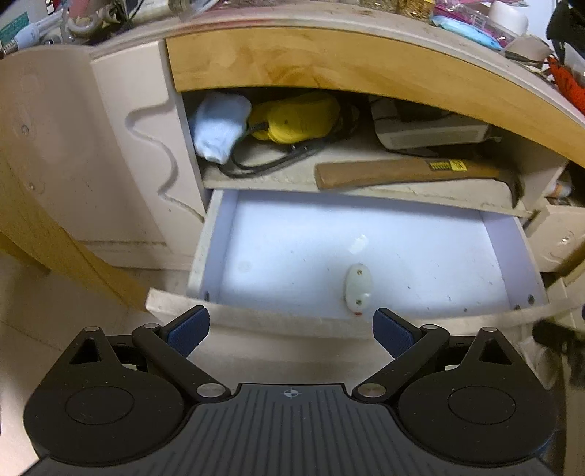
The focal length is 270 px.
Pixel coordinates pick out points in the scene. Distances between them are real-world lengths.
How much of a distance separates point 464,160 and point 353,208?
0.171 metres

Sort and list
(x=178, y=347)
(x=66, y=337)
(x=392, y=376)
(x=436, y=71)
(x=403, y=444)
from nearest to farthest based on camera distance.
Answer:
(x=403, y=444) < (x=392, y=376) < (x=178, y=347) < (x=436, y=71) < (x=66, y=337)

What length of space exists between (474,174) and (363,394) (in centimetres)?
34.4

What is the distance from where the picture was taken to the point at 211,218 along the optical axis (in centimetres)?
27.4

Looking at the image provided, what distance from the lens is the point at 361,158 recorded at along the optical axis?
0.309 metres

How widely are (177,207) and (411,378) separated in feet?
0.929

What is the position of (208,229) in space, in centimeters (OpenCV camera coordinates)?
(-8.4, -1.7, 26.6)

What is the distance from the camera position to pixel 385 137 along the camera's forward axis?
0.298 metres

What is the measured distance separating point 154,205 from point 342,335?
0.240 metres

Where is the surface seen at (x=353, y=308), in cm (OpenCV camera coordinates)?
(6.6, 6.6, 28.0)

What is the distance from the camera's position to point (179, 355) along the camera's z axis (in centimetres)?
7.5

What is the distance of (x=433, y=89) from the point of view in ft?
0.533

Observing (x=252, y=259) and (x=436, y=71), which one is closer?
(x=436, y=71)

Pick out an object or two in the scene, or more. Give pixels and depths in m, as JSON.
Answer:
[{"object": "drawer", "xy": [234, 241], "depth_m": 0.338}]

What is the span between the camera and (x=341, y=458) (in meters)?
0.040

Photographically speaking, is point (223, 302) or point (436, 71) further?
point (223, 302)

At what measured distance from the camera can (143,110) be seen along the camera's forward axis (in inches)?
7.24

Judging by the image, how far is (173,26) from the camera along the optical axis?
131 mm
